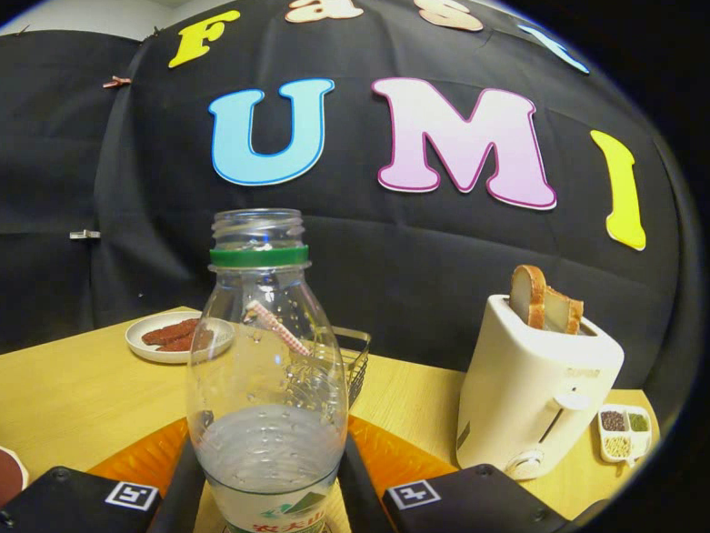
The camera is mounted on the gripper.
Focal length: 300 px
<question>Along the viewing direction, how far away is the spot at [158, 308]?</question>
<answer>Around 28.0 inches.</answer>
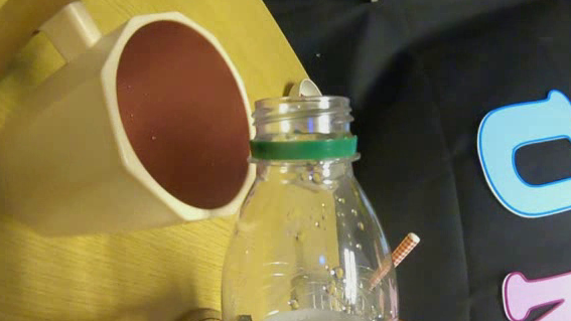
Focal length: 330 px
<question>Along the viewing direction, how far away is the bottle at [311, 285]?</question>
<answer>Around 3.4 inches.</answer>
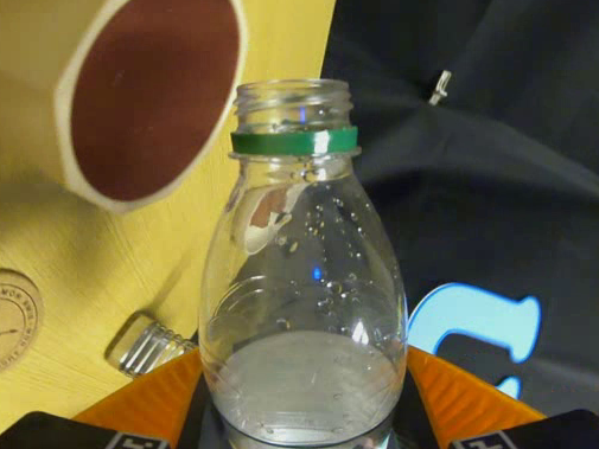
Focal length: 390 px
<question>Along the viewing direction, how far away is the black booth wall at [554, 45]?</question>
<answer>Around 28.7 inches.</answer>
